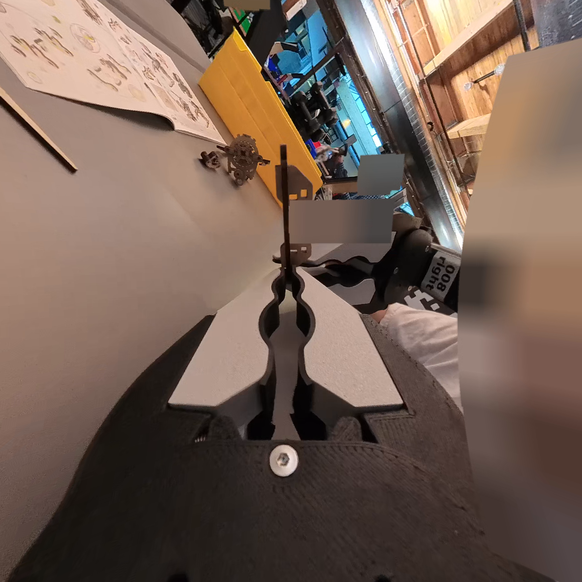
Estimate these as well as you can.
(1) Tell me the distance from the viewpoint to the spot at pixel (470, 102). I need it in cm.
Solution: I'd estimate 439.2 cm.
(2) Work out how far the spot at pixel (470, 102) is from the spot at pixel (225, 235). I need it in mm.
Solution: 6254 mm or so.
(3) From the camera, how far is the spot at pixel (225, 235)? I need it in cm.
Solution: Its depth is about 26.3 cm.
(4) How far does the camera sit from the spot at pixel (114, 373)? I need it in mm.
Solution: About 112 mm.
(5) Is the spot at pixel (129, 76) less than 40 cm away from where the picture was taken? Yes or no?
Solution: yes
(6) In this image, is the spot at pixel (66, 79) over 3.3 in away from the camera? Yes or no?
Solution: yes
